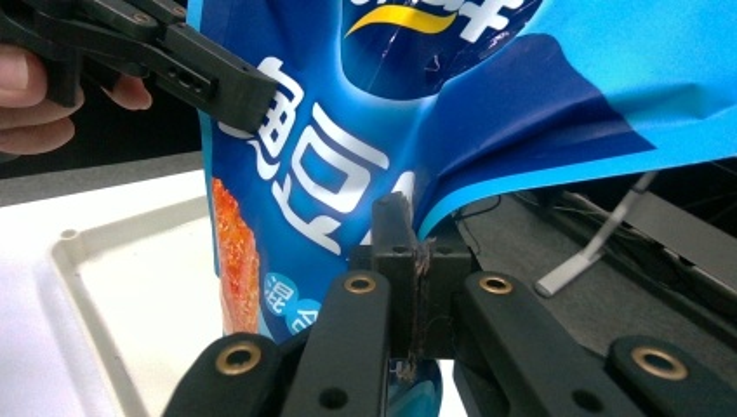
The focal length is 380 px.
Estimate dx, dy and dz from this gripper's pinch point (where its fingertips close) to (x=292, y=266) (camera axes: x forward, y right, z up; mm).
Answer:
(30, -37, -16)

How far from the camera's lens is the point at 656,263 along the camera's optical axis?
1723 millimetres

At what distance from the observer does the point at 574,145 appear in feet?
0.24

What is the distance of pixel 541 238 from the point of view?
1.72 metres

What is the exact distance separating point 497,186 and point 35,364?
415 millimetres

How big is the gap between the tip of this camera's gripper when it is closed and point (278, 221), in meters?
0.05

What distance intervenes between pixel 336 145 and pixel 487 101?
0.05m

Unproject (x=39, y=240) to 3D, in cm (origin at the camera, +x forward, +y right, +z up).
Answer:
(41.4, -36.3, -3.6)

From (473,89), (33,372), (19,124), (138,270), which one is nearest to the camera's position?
(473,89)

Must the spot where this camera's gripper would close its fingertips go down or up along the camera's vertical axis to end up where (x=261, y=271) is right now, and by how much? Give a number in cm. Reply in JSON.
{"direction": "down", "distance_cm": 2.0}

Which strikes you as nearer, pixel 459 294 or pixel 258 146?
pixel 459 294

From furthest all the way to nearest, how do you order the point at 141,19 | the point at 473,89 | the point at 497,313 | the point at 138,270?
the point at 138,270 → the point at 141,19 → the point at 473,89 → the point at 497,313

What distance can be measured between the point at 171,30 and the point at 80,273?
0.37 metres

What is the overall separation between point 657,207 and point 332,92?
169.4 centimetres

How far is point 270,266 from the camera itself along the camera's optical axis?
15.0 cm

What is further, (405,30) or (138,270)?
(138,270)

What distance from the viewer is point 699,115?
0.203 ft

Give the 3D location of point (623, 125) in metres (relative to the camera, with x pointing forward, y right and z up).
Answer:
(0.070, 0.047, 0.015)

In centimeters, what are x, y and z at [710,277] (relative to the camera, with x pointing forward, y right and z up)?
(171.6, 156.4, -31.6)

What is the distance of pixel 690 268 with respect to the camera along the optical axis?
173.3cm

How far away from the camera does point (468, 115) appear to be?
0.288 feet

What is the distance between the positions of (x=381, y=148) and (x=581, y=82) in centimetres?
5.4

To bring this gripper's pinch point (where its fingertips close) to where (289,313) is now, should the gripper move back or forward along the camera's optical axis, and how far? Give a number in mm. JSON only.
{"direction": "forward", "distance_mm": 43}

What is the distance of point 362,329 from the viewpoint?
59 millimetres

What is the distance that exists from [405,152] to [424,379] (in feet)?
0.20

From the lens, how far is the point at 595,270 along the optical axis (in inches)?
63.67

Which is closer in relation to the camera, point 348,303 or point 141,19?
point 348,303
